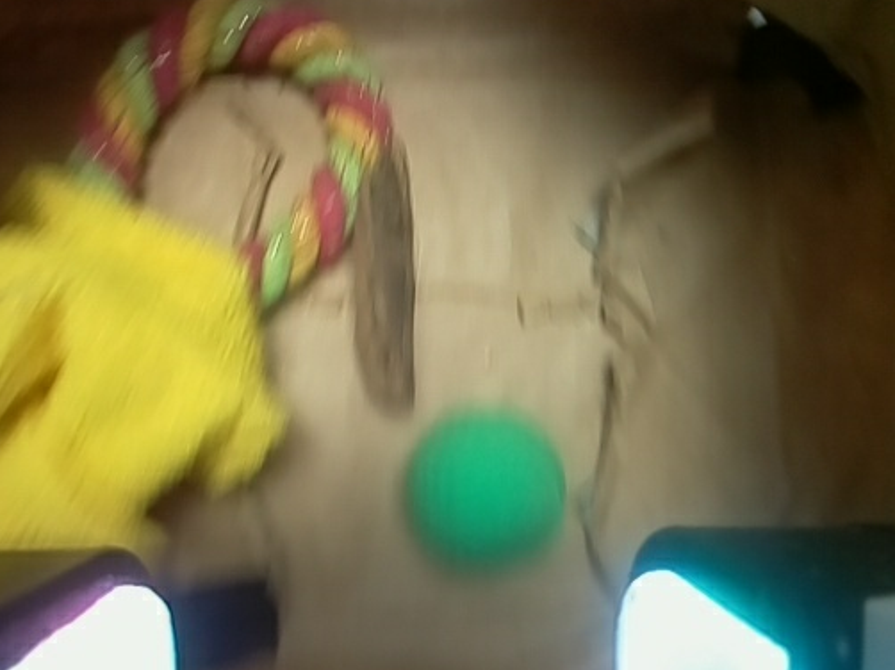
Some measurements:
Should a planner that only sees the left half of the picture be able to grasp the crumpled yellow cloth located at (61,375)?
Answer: yes
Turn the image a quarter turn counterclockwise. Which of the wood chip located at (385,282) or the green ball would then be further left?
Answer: the wood chip
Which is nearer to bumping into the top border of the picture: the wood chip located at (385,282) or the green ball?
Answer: the wood chip
